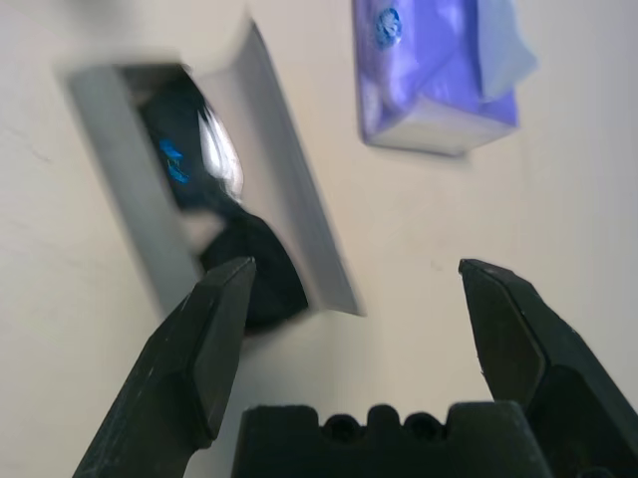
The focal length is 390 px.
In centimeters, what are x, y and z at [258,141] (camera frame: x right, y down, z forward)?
(-3.4, -5.7, 22.8)

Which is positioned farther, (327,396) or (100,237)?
(327,396)

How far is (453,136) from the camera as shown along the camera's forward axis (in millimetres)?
280

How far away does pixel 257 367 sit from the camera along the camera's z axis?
21.9 cm

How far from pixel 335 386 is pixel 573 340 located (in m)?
0.185

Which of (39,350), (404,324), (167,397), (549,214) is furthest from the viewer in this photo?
(549,214)

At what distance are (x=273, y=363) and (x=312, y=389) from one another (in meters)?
0.032

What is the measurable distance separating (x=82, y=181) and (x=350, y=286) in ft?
0.453

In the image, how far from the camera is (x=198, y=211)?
18.5cm

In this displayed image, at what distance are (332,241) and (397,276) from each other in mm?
101

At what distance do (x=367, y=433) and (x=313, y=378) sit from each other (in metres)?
0.187

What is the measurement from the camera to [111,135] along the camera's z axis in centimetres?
16.8

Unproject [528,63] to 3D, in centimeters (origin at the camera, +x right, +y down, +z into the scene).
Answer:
(11.1, -9.2, 20.1)

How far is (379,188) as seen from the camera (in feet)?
0.909

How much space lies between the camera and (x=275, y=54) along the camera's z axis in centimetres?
24.2

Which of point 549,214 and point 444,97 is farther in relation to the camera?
point 549,214

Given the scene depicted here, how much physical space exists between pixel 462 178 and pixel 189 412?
30.1 cm

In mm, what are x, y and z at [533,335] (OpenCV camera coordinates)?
(46, 21, 81)

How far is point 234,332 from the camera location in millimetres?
103

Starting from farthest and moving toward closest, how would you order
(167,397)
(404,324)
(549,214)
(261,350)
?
(549,214) > (404,324) > (261,350) > (167,397)

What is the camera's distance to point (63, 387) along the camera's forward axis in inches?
6.69

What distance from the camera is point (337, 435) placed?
0.063 meters

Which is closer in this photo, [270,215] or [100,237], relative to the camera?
[100,237]
